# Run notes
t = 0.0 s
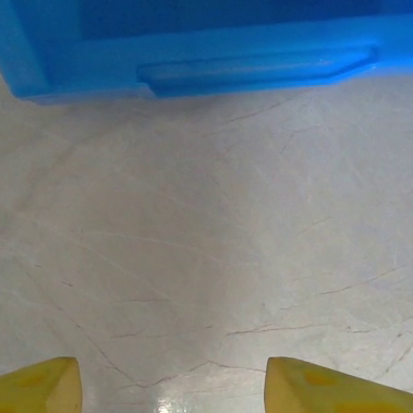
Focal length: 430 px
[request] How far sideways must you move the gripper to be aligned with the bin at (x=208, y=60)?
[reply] 1.2 centimeters right
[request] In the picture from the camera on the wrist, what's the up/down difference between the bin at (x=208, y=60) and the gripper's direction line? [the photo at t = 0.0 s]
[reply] 5.9 centimeters up
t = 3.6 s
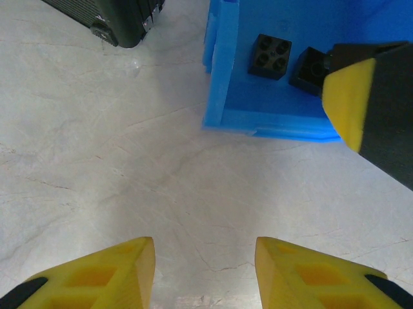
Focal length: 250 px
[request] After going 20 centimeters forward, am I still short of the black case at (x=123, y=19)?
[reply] nope
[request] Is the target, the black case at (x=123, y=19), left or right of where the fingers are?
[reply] left
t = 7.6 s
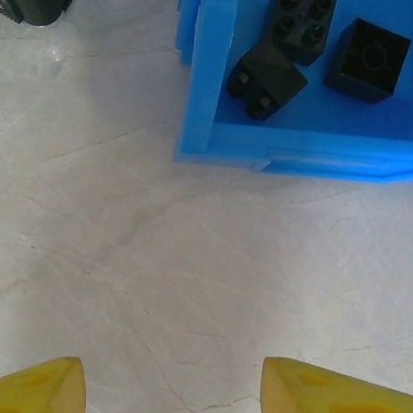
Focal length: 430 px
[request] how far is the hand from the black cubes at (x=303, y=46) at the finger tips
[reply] approx. 19.6 centimeters
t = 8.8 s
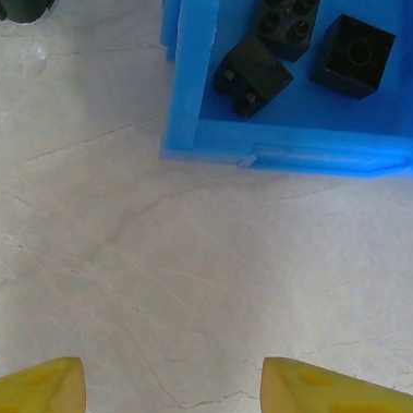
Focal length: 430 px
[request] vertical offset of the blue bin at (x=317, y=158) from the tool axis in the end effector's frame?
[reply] 1.1 centimeters up
